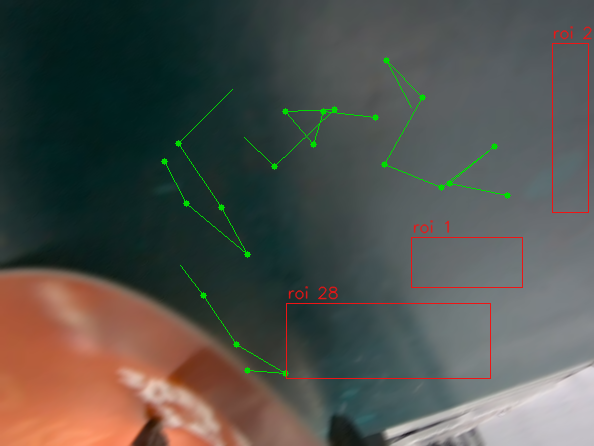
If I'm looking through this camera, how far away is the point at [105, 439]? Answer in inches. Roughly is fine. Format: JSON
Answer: {"result_in": 4}
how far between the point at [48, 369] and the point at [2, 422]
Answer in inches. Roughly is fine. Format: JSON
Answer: {"result_in": 1}
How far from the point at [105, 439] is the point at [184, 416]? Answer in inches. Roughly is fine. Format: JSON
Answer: {"result_in": 1}
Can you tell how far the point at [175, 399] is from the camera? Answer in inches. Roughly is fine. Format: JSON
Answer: {"result_in": 3}
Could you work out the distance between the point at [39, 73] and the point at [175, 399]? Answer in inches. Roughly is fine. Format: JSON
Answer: {"result_in": 3}
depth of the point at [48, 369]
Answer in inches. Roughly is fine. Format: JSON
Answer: {"result_in": 2}
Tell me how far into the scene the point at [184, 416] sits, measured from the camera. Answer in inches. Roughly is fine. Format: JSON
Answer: {"result_in": 3}
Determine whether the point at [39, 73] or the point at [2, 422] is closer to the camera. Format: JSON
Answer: {"result": "point at [39, 73]"}
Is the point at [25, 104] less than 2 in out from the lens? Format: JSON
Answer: {"result": true}
